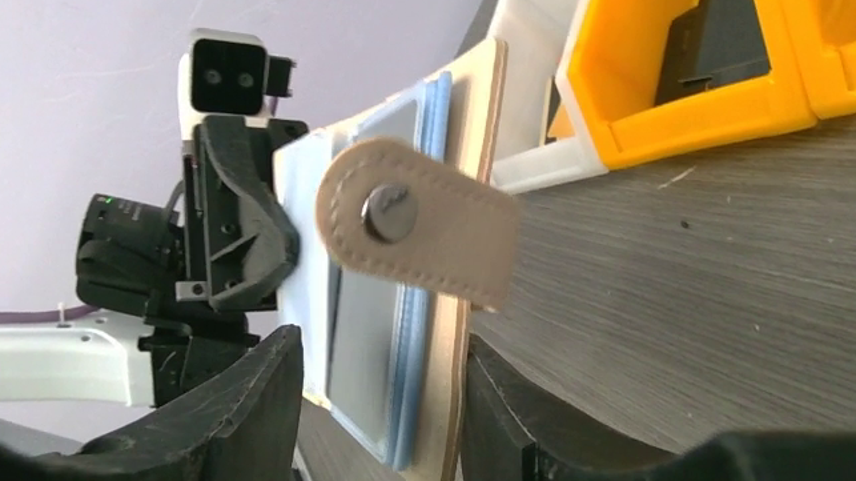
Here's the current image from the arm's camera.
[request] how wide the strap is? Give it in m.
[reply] 0.023
